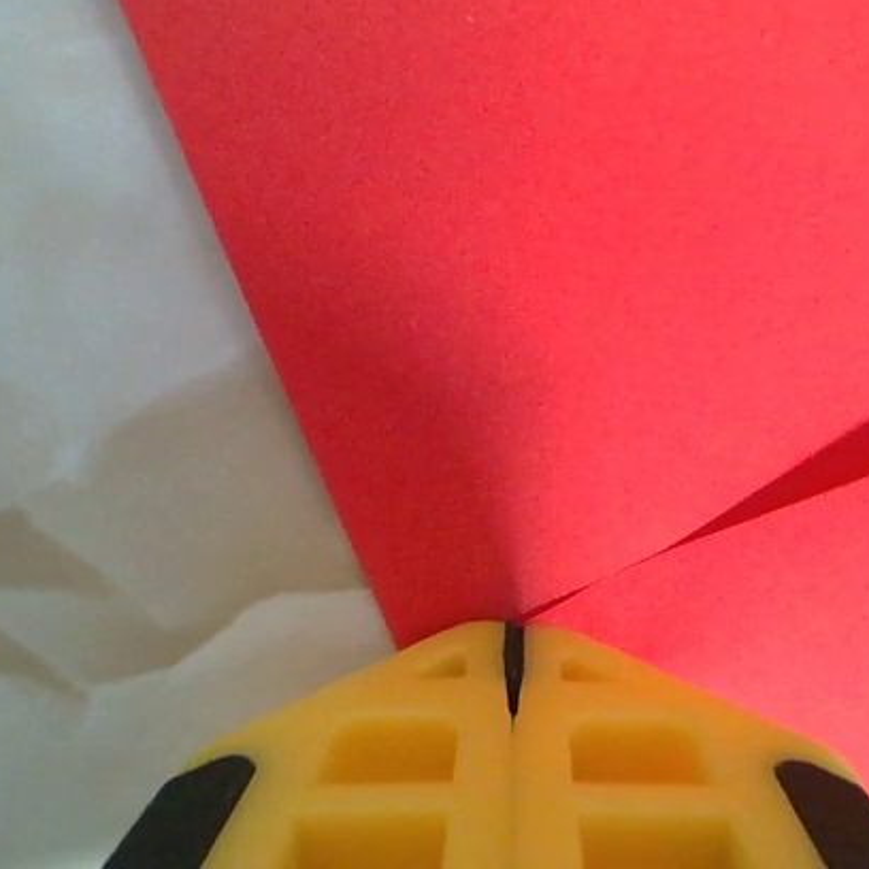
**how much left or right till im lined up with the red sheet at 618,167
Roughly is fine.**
Right 0.01 meters.

